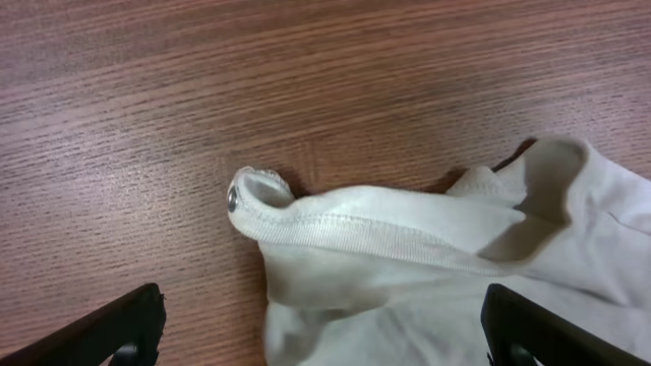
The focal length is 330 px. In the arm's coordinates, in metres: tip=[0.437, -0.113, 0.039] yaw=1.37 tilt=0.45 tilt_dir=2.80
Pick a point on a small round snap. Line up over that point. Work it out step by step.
Small round snap: pixel (234, 197)
Spot straight below the gripper: (316, 262)
Gap right in the image ≈ -0.033 m
Gap up in the image ≈ 0.028 m
Image right, in the arm's axes = (cos(yaw), sin(yaw)) = (cos(1.37), sin(1.37)) = (0.199, 0.980)
Image up, in the arm's axes = (-sin(yaw), cos(yaw)) = (-0.980, 0.199)
Move = gap right × image right + gap up × image up = -0.033 × (0.199, 0.980) + 0.028 × (-0.980, 0.199) = (-0.034, -0.027) m
New position = tip + move = (0.437, -0.113) + (-0.034, -0.027) = (0.403, -0.140) m
Length of the move = √((-0.034)² + (-0.027)²) = 0.043 m
Lined up before moving (within 0.02 m)? 0.043 ≥ 0.02, so no
